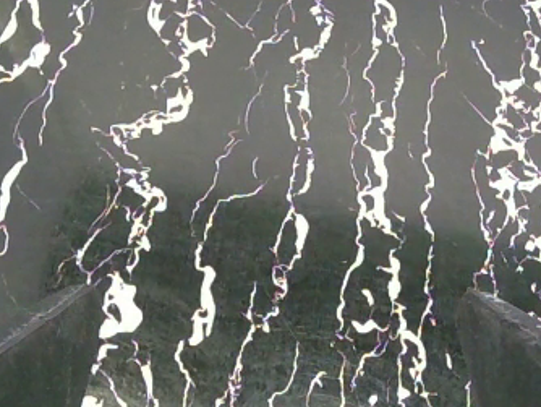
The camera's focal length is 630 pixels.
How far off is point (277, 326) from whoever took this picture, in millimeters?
~415 mm
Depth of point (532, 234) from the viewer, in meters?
~0.458 m
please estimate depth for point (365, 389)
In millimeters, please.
~408 mm
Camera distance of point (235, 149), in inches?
~17.8 in
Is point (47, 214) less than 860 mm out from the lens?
Yep
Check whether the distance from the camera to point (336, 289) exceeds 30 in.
Nope
